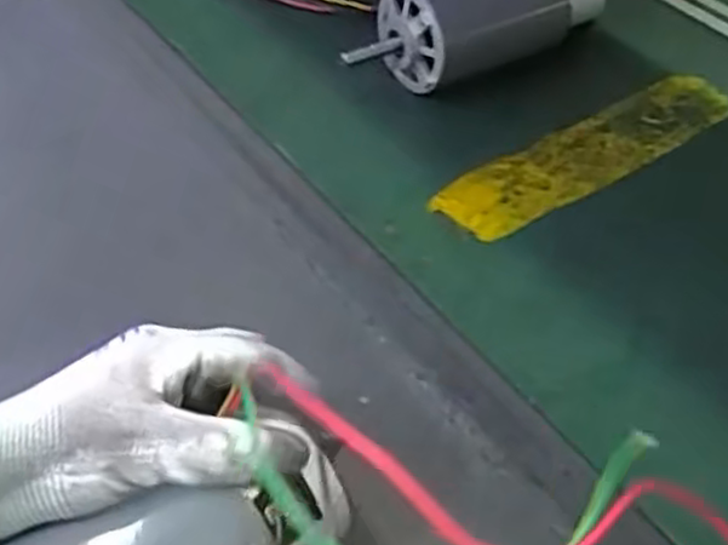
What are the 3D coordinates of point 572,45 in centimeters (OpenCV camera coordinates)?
(16.7, -18.2, 69.7)

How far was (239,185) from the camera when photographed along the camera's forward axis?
58.1 centimetres

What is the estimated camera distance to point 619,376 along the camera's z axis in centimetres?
47.9

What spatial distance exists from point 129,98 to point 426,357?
0.321 metres

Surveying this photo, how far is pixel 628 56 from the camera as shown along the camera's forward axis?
0.713 m

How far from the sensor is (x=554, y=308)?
1.666 ft

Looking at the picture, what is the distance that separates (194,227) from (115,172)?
0.300 feet

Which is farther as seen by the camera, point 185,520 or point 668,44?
point 668,44

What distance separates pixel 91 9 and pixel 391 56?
0.274 metres

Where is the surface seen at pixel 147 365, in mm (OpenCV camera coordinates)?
(-83, 36, 342)

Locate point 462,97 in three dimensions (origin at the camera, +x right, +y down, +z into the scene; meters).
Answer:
(0.076, -0.136, 0.680)

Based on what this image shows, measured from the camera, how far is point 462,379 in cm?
46.9

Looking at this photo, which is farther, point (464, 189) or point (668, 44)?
point (668, 44)

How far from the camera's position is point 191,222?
563mm

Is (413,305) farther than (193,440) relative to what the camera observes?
Yes

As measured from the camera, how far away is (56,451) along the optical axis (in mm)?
323

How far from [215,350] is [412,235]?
232 millimetres

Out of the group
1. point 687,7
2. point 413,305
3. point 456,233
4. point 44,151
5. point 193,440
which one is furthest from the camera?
point 687,7

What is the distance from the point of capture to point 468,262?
1.773 ft

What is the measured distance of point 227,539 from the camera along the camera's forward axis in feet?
1.135

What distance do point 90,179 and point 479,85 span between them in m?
0.301

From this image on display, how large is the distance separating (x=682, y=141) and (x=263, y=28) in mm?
351

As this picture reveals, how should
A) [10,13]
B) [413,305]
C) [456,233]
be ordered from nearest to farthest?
[413,305]
[456,233]
[10,13]
